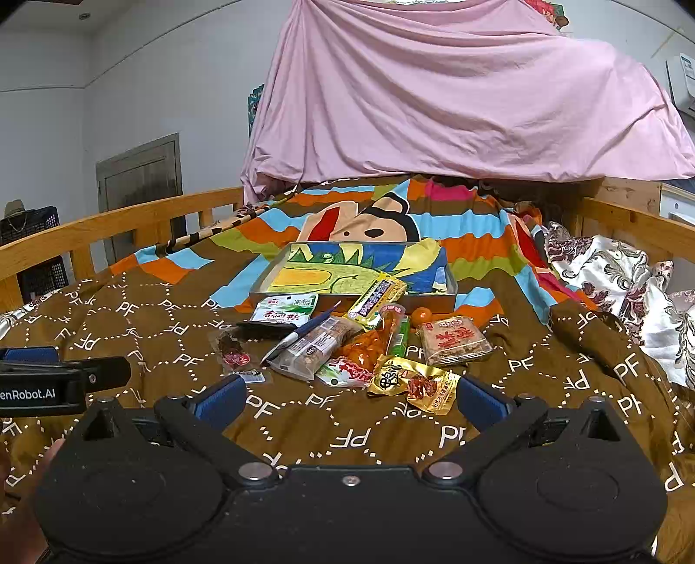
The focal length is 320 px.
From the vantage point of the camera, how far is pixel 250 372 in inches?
13.10

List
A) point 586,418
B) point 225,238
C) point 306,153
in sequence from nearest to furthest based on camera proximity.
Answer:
point 586,418 → point 225,238 → point 306,153

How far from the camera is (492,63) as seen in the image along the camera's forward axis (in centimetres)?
70.1

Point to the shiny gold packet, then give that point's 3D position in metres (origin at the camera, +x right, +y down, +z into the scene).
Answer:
(413, 382), at (0.065, 0.087, 0.332)

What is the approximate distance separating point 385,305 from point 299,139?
0.900 metres

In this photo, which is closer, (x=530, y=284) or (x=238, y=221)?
(x=530, y=284)

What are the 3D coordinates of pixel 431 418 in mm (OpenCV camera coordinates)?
(74, 109, 280)

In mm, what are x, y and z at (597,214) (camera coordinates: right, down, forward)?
(629, -217, 638)

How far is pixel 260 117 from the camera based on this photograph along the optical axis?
1059mm

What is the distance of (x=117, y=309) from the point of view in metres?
0.393

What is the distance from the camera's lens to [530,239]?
680 millimetres

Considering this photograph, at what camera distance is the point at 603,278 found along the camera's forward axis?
424 millimetres

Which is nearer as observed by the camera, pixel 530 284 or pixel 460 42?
pixel 530 284

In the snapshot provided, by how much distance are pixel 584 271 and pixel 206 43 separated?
6.164 feet

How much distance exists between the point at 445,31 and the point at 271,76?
671 millimetres

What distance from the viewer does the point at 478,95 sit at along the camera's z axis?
75.7 centimetres

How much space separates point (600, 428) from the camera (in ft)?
0.220

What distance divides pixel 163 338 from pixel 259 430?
0.726 ft
